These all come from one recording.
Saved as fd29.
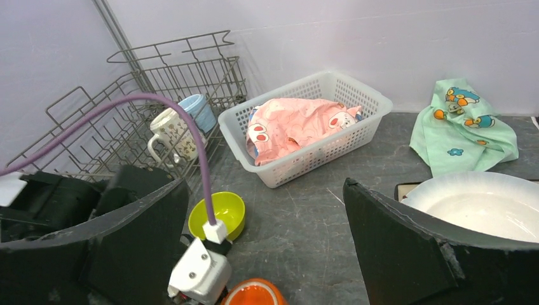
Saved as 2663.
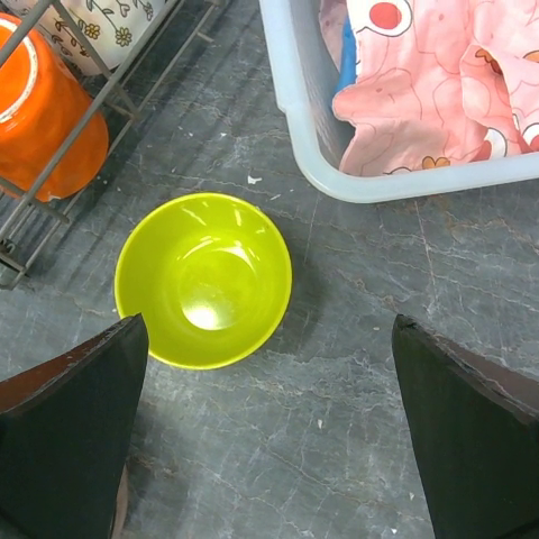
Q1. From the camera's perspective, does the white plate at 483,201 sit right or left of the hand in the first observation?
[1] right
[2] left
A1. [1] right

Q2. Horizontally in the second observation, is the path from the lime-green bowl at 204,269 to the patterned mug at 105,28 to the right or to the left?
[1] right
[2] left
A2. [2] left

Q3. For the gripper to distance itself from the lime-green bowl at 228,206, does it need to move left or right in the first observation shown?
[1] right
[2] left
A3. [1] right

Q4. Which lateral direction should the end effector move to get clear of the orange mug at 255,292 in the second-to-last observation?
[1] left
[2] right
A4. [2] right

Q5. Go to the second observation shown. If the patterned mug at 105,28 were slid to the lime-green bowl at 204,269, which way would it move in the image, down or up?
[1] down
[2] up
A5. [1] down

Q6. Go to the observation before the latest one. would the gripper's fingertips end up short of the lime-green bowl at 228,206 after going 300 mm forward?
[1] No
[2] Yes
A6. [1] No

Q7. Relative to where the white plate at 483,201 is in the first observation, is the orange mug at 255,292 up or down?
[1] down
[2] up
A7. [1] down

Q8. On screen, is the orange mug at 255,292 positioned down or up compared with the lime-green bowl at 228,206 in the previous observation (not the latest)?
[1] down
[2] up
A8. [1] down

